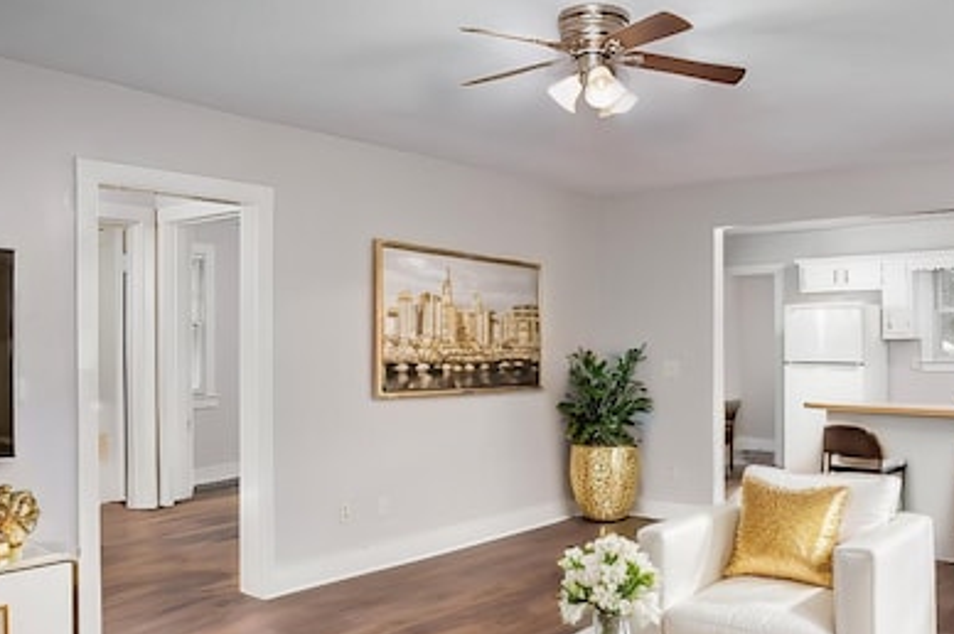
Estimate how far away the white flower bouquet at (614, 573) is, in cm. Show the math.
Edge pixels: (559, 579), (659, 579)
Physical size ≈ 26.3 cm
Size in pixels = 659 - 559 = 100 px
Focal length ≈ 910 px
Distance = focal length · physical size / size in pixels = 910 · 26.3 / 100 = 239.3 cm
